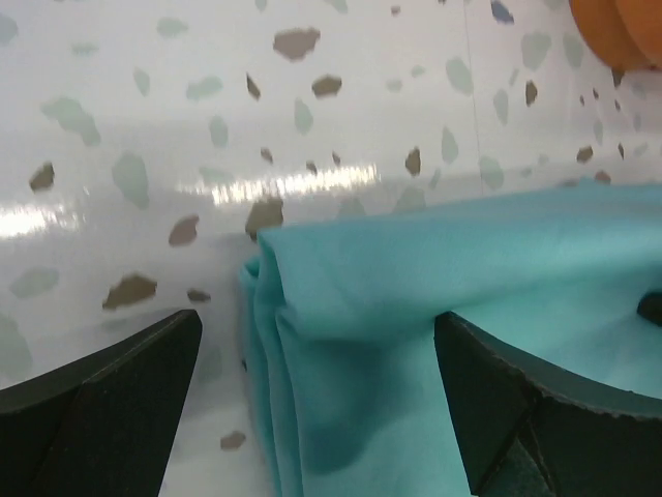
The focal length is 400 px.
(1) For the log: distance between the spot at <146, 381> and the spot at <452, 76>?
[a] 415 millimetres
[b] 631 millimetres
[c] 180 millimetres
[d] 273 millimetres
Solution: c
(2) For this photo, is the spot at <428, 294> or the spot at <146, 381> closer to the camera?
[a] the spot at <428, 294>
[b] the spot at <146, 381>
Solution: b
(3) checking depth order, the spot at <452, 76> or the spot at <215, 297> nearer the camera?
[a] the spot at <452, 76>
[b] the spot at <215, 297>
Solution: b
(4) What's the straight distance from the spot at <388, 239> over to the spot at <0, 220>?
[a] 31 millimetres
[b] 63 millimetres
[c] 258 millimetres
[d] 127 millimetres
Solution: d
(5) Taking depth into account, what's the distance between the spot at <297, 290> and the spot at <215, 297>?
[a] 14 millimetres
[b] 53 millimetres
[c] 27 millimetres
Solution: b
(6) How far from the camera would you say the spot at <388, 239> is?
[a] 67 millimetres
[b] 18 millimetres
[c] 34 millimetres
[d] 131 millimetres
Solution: d
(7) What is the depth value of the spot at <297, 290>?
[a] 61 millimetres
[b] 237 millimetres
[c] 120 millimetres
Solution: c
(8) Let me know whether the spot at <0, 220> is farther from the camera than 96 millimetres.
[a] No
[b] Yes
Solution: b
